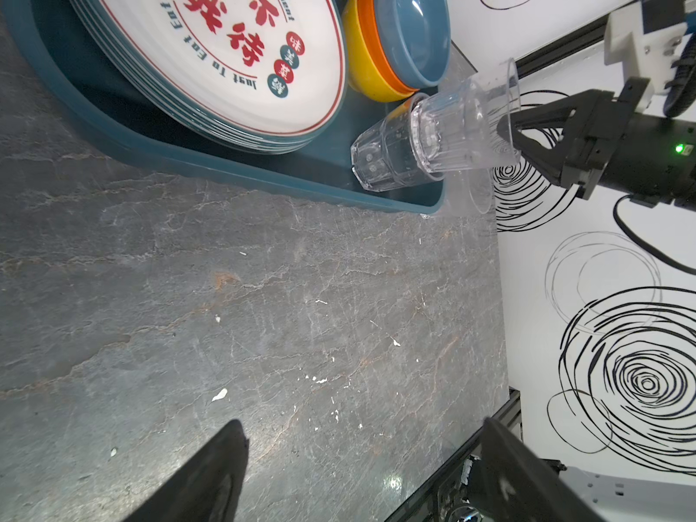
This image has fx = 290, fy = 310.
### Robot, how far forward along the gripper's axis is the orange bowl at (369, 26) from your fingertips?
28.1 cm.

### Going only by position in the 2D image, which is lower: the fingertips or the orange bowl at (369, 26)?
The fingertips.

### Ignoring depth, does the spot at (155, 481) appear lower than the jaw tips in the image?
Yes.

